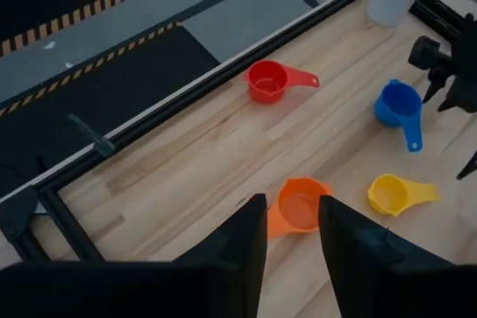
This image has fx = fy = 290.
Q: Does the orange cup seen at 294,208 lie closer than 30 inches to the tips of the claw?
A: yep
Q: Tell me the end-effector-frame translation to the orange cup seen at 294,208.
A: 1.0 inches to the right, 7.0 inches down and 12.7 inches forward
